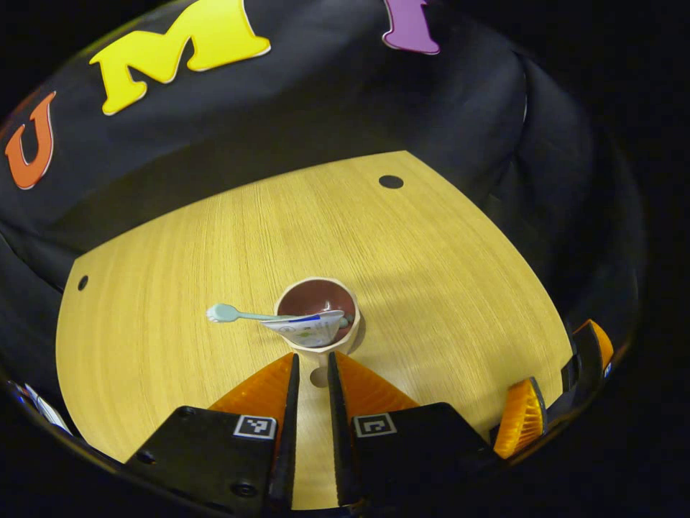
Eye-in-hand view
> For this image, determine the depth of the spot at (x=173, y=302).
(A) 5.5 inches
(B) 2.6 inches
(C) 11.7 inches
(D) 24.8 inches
C
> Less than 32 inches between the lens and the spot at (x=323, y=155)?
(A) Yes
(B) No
A
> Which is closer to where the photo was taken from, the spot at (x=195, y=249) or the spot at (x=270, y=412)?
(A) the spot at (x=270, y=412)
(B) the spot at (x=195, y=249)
A
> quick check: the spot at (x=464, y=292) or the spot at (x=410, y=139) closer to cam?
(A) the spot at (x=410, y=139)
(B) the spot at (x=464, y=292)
B
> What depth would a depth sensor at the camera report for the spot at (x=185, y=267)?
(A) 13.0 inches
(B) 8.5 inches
A
